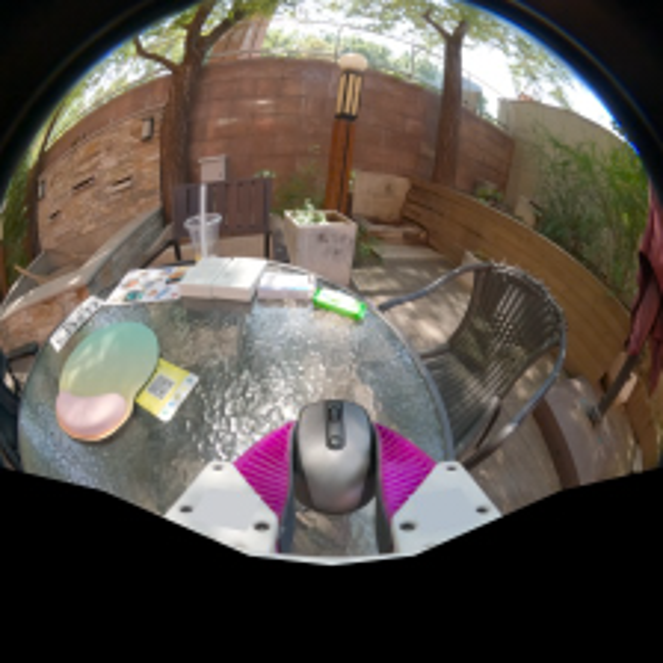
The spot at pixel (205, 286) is 23 millimeters above the work surface.
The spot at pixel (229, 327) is 0 millimeters above the work surface.
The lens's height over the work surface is 263 millimeters.
